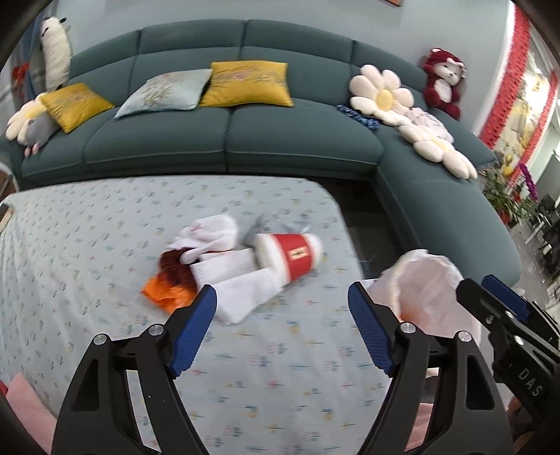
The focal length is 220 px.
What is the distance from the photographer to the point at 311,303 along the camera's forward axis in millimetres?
304

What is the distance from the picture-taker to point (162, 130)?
70.3cm

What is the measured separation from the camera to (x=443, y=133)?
1056mm

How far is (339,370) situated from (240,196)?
0.360m

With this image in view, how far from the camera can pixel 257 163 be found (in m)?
0.850

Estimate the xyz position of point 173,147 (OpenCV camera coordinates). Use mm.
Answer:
(-421, -312, 729)

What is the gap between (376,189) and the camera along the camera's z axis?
0.943m

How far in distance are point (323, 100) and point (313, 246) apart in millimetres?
1144

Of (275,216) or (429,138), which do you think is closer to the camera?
(275,216)

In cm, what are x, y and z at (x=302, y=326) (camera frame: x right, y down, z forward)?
(3.0, 13.8, 28.0)

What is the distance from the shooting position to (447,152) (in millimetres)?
774

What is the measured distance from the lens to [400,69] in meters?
1.082

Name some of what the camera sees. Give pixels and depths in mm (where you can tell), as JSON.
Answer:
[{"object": "red-banded paper cup", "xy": [295, 257], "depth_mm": 308}, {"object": "orange wrapper", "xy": [164, 292], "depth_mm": 259}, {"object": "patterned tablecloth", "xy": [87, 252]}]

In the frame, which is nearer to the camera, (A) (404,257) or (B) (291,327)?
(B) (291,327)

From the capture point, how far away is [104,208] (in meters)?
0.352

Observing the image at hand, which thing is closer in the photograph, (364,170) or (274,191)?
(274,191)

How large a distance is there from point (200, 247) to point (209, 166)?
0.653 metres

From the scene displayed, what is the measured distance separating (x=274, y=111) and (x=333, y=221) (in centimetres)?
65.8
